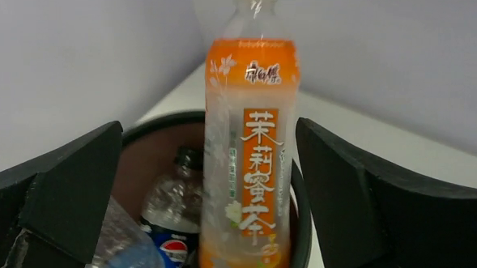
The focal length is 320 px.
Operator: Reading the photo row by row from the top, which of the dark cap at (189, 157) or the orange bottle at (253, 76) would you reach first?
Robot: the orange bottle
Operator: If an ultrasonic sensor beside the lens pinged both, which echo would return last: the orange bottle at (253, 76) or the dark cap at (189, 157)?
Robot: the dark cap
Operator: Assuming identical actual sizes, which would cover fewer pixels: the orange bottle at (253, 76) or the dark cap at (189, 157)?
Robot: the dark cap
